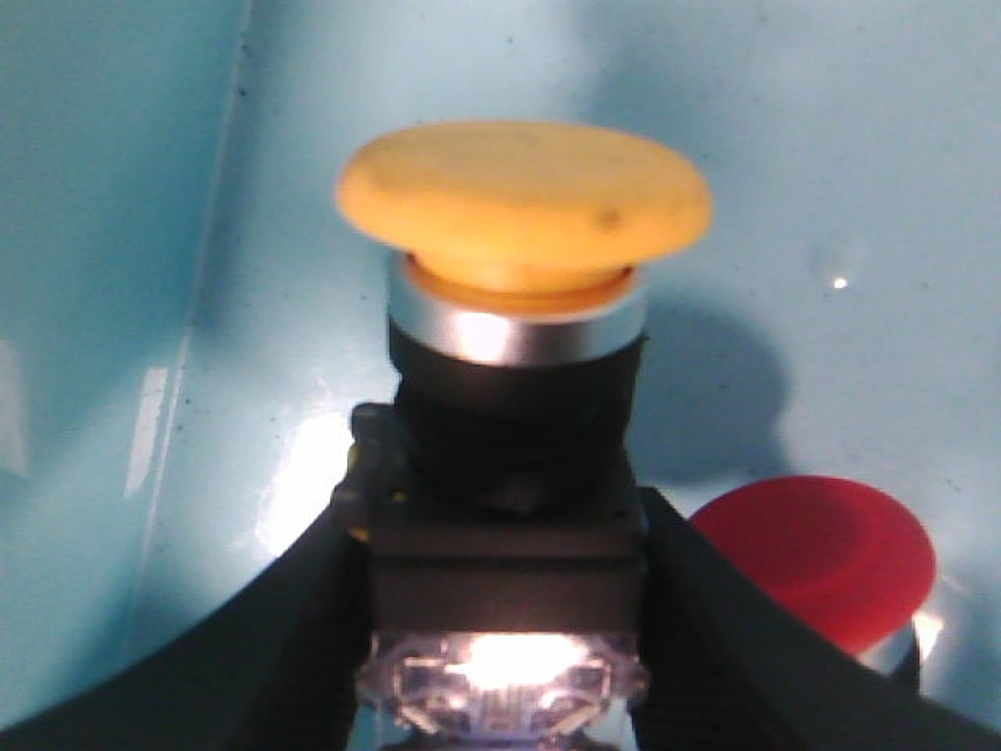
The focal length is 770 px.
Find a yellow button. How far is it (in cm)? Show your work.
Location: (523, 188)
Endpoints: (338, 207), (712, 207)
Size in the image = 712 - 338 = 374 px
True size ≈ 3.7 cm
Distance from the camera = focal length · true size / size in the image = 770 · 3.7 / 374 = 7.6 cm
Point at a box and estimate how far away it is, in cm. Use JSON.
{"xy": [125, 237], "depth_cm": 12.4}
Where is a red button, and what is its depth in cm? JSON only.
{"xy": [814, 556], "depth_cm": 11.6}
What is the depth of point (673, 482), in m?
0.15
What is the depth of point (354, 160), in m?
0.08
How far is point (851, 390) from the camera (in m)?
0.14
